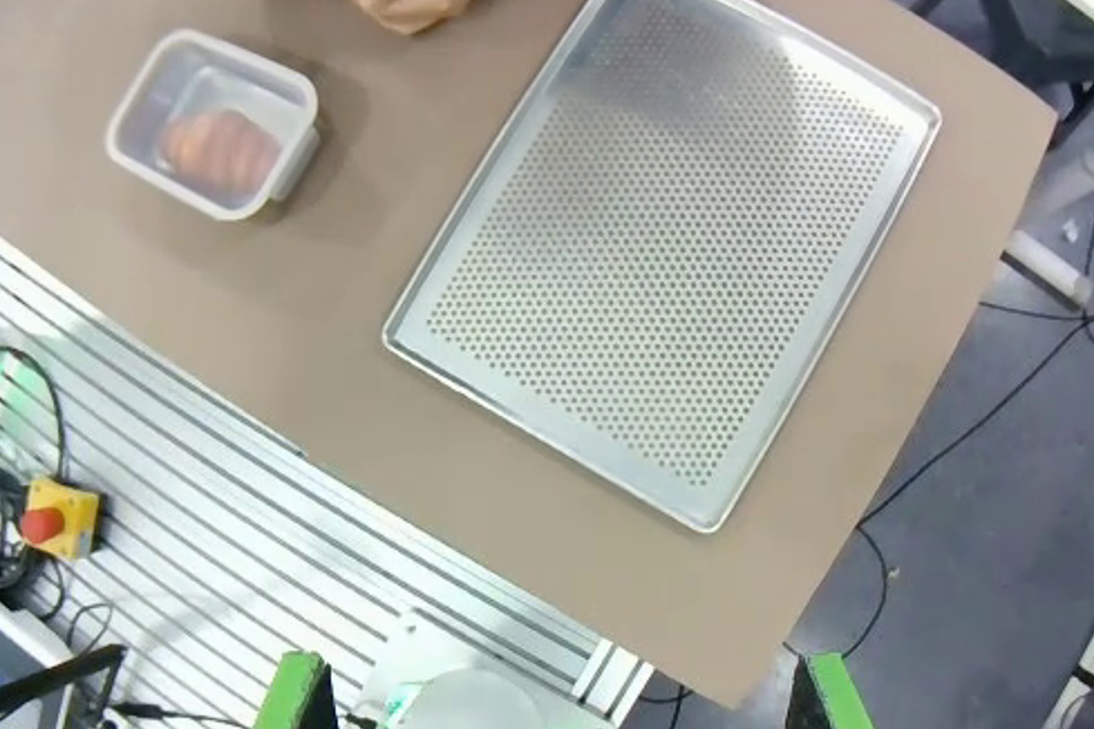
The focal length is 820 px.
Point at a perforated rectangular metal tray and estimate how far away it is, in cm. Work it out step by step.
Location: (663, 231)
Opposite edges: (499, 132), (833, 328)
Apparent size = √((833 − 499)² + (328 − 132)²) = 387 px
True size ≈ 30.9 cm
Distance from the camera = focal length × true size ÷ apparent size = 820 × 30.9 ÷ 387 = 65.5 cm
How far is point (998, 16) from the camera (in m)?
1.06
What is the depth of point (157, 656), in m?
0.82
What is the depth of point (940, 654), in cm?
145.7
